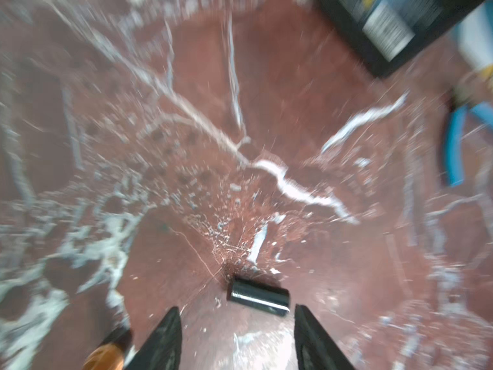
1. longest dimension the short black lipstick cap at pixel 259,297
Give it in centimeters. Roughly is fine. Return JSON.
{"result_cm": 5}
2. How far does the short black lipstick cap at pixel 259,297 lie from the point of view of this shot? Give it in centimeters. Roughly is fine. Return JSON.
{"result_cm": 17}
